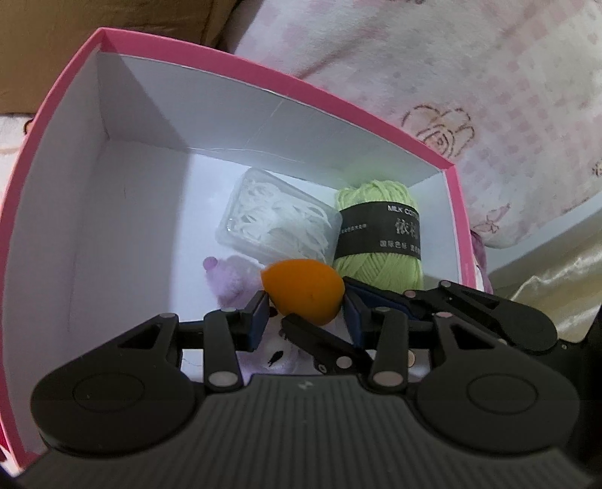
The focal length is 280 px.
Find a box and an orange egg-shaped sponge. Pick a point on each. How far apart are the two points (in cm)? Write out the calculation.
Box: at (145, 134), depth ≈ 18.2 cm
Orange egg-shaped sponge: at (308, 289), depth ≈ 15.2 cm
Offset in the image plane ≈ 16.4 cm
Depth offset = 18.2 - 15.2 = 3.0 cm
Total distance = √(offset in the image plane² + depth offset²) = √(16.4² + 3.0²) = 16.7 cm
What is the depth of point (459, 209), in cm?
21.8
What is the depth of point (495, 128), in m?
0.226
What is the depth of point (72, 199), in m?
0.132
